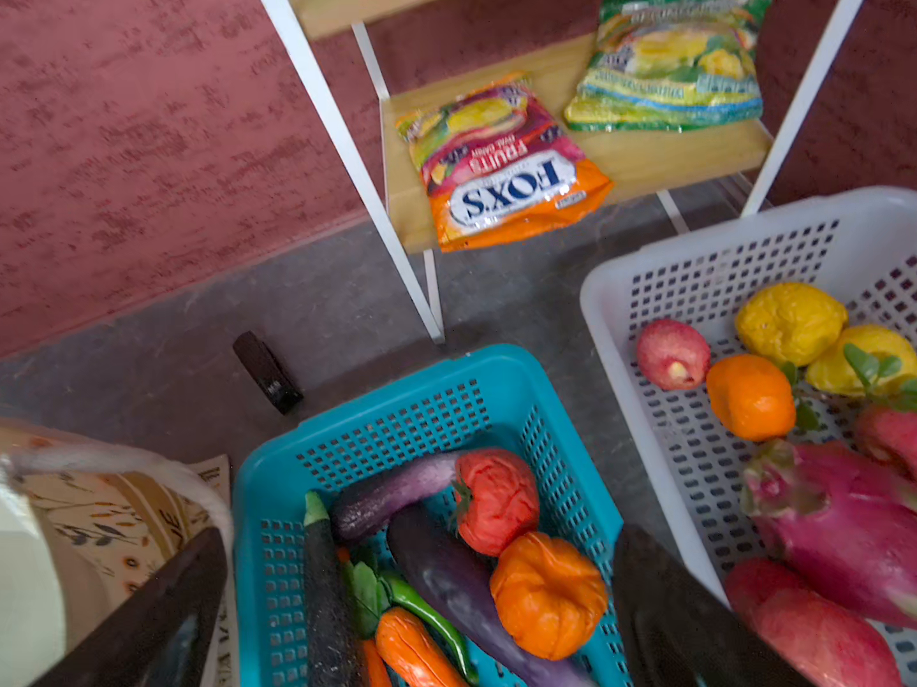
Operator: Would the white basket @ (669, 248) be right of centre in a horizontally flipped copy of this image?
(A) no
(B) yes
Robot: A
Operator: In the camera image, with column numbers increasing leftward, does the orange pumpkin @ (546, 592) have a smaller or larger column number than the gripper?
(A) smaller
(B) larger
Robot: A
